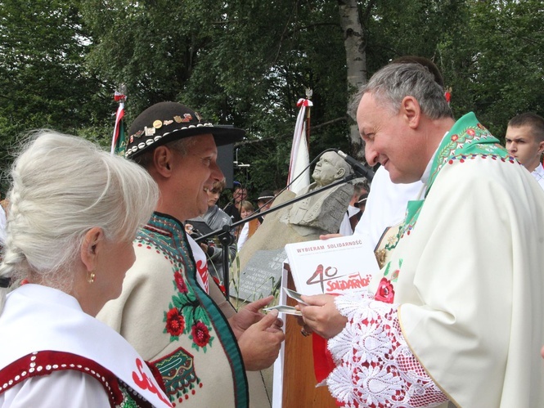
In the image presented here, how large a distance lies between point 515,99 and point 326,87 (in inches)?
207

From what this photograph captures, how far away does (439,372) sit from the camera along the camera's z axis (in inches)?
67.4

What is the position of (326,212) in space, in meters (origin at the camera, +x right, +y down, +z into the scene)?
(0.57, 0.09, 6.04)

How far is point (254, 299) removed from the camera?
4.43 metres

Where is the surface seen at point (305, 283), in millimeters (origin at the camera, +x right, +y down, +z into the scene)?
(155, 367, 2671)

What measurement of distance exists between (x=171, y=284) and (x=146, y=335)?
0.63ft

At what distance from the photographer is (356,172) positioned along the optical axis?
328 cm

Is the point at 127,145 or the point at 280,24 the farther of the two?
the point at 280,24

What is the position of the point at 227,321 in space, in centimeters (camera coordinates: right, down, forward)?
(-16, 41, 201)

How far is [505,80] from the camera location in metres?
16.4

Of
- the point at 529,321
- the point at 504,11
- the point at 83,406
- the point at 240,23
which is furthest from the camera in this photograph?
the point at 504,11

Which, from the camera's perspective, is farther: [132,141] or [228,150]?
[228,150]

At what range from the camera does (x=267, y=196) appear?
1014 centimetres

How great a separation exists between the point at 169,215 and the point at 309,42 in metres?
13.6

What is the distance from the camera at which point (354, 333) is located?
1.92 meters

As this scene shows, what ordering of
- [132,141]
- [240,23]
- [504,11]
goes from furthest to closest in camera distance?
[504,11] > [240,23] > [132,141]

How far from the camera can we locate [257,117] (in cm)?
1466

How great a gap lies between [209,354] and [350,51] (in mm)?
11355

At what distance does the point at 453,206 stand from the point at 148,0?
44.6 ft

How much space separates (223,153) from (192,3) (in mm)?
9651

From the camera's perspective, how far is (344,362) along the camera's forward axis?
192 cm

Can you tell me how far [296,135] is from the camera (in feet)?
31.6

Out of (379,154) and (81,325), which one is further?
(379,154)
